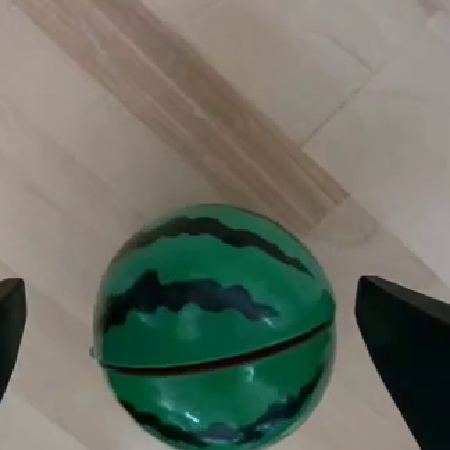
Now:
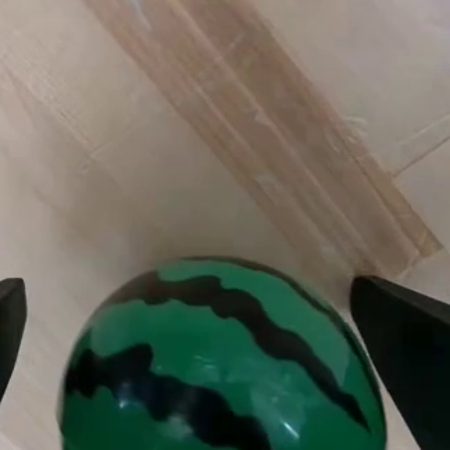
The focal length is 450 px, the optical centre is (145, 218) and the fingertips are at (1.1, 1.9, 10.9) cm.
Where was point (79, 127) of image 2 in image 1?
[64, 137]
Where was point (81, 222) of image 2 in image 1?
[73, 211]
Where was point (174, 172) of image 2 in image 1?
[140, 161]
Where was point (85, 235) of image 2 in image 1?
[77, 220]
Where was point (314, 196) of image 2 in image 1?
[248, 167]
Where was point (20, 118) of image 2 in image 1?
[17, 136]
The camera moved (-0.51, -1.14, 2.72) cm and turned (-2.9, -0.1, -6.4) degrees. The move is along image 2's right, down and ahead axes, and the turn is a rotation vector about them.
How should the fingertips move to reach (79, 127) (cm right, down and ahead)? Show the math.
In image 1: (64, 137)
Lens distortion: small
Corrected for the turn = (64, 137) rotated by (2.9, 0.1, 6.4) degrees = (75, 105)
Disparity in y = 105 - 127 = -22 px
Pixels from centre = 105 - 218 = -113 px
Depth = (focal length * move down - pixels from centre * move ahead) / disparity = (450 * (-1.14) - (-113) * 2.72) / (-22) = (-513 - (-307.36)) / (-22) = -205.64 / (-22) = 9.3 cm
Right of the camera = (x - centre x) * depth / focal length = (79 - 145) * 9.3 / 450 = -1.4 cm
Down from the camera = (y - centre y) * depth / focal length = (127 - 218) * 9.3 / 450 = -1.9 cm
Offset = (right, down, depth) - fingertips = (-1.4, -1.9, 9.3) - (1.1, 1.9, 10.9) = (-2.5, -3.8, -1.6) cm
Between the fingers? no
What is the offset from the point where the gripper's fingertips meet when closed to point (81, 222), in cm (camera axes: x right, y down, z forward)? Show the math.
In image 1: (73, 211)
Lens distortion: small
Corrected for the turn = (73, 211) rotated by (2.9, 0.1, 6.4) degrees = (76, 180)
Disparity in y = 180 - 222 = -42 px
Pixels from centre = 180 - 218 = -38 px
Depth = (focal length * move down - pixels from centre * move ahead) / disparity = (450 * (-1.14) - (-38) * 2.72) / (-42) = (-513 - (-103.36)) / (-42) = -409.64 / (-42) = 9.8 cm
Right of the camera = (x - centre x) * depth / focal length = (81 - 145) * 9.8 / 450 = -1.4 cm
Down from the camera = (y - centre y) * depth / focal length = (222 - 218) * 9.8 / 450 = 0.1 cm
Offset = (right, down, depth) - fingertips = (-1.4, 0.1, 9.8) - (1.1, 1.9, 10.9) = (-2.5, -1.8, -1.1) cm
Between the fingers? no
